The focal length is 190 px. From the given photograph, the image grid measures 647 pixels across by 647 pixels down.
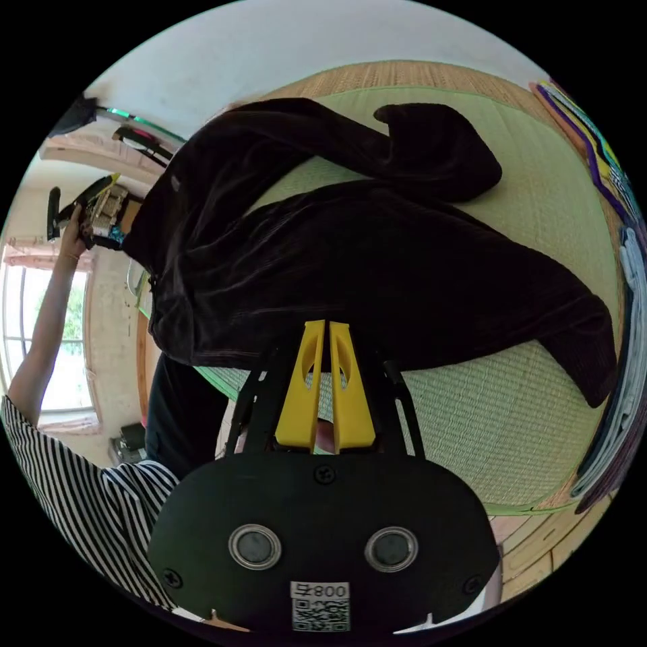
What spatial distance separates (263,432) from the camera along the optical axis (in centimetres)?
6.1

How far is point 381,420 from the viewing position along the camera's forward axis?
66 millimetres

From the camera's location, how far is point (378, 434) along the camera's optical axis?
6.2cm

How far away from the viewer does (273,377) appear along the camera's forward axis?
0.08 m

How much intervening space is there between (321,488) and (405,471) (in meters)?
0.03

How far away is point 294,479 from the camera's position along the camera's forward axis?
4.3 centimetres

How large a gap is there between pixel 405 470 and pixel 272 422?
0.158 feet

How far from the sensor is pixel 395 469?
4.4 centimetres

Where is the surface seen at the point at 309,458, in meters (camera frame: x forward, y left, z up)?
(0.048, 0.004, -0.038)

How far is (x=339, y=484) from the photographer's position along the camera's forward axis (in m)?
0.04

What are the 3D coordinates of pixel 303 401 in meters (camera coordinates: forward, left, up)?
(0.072, 0.007, -0.029)

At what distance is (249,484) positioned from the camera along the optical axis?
0.04 metres

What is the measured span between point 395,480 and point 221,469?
0.05 metres

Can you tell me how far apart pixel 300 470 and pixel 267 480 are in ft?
0.03

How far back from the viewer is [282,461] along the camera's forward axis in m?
0.05

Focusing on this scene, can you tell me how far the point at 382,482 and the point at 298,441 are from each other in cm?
3.1

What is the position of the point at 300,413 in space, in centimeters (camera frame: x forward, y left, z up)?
(6.8, 0.8, -3.2)

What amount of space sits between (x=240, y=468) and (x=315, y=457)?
23mm
